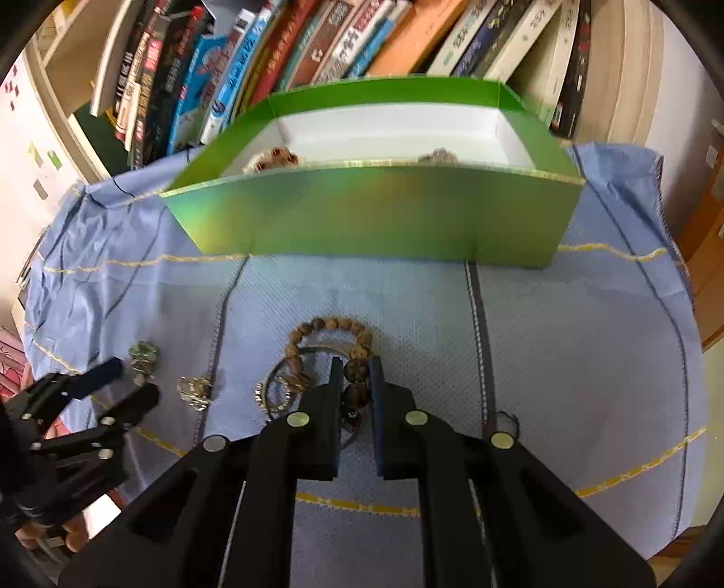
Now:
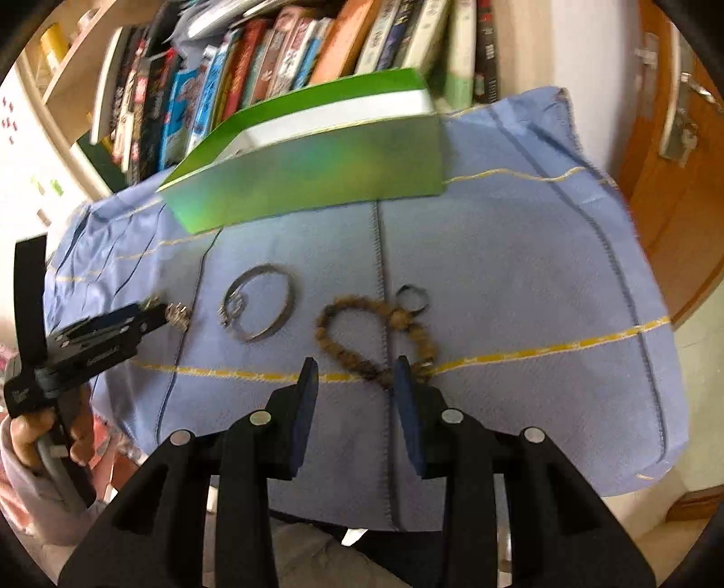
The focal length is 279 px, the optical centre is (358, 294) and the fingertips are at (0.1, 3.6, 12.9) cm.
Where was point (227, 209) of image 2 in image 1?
[256, 234]
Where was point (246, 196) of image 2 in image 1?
[282, 223]
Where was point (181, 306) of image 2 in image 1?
[198, 377]
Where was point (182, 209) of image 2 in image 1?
[192, 222]
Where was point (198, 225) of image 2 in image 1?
[214, 246]
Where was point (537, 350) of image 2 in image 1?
[620, 476]
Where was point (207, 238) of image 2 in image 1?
[226, 266]
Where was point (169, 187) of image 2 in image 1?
[176, 195]
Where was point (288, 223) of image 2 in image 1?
[346, 273]
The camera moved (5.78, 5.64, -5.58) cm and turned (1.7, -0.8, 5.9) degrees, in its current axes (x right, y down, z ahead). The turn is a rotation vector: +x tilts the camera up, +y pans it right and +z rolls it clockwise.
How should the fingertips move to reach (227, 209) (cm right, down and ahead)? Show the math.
Same point in image 1: (256, 234)
Lens distortion: too large to triangulate
Depth by eye ≈ 24.4 cm
Right of the camera ≈ -12.8 cm
Down from the camera ≈ -8.4 cm
From the fingertips = (right, down, depth) - fingertips = (-12.8, -8.4, 24.4) - (0.1, 3.6, 12.9) = (-12.9, -12.0, 11.5) cm
Would the fingertips close on that exact spot? no
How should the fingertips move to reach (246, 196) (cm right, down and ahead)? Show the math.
Same point in image 1: (282, 223)
Lens distortion: too large to triangulate
Depth by eye ≈ 22.9 cm
Right of the camera ≈ -10.2 cm
Down from the camera ≈ -8.9 cm
From the fingertips = (right, down, depth) - fingertips = (-10.2, -8.9, 22.9) - (0.1, 3.6, 12.9) = (-10.3, -12.5, 10.0) cm
Would the fingertips close on that exact spot? no
